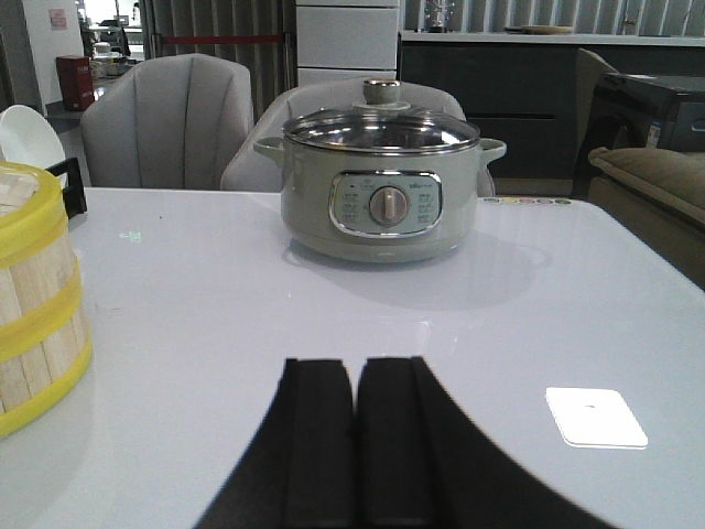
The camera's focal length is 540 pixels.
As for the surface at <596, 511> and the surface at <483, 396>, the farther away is the surface at <483, 396>.
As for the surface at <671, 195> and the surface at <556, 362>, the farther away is the surface at <671, 195>.
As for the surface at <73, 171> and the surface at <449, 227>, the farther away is the surface at <73, 171>.
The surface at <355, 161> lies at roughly 56.4 centimeters from the camera.
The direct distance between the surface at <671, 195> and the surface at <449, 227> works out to 94.2 centimeters.
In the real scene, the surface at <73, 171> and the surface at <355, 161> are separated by 42.6 centimeters, point to point.
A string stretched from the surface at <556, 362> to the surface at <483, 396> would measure 8.9 centimeters.
